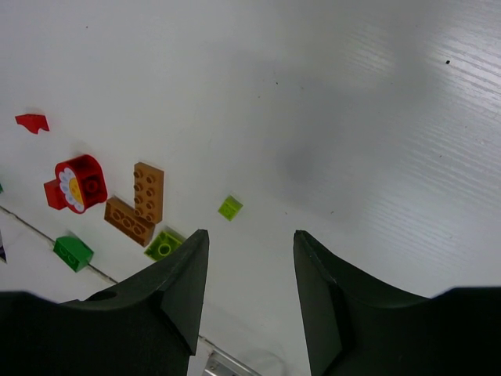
To get the red lego at pixel (x=32, y=121) over to the small green brick at pixel (x=167, y=242), would it have to go right or left in the image?
Right
fingertips short of the red lego at pixel (x=32, y=121) after moving the gripper 50 cm forward?
No
Would the gripper's fingertips stop short of the small green brick at pixel (x=167, y=242) on a forward move of 23 cm?
No
For the red lego at pixel (x=32, y=121) to reach the small green brick at pixel (x=167, y=242), which vertical direction in the image does it need to move?
Down
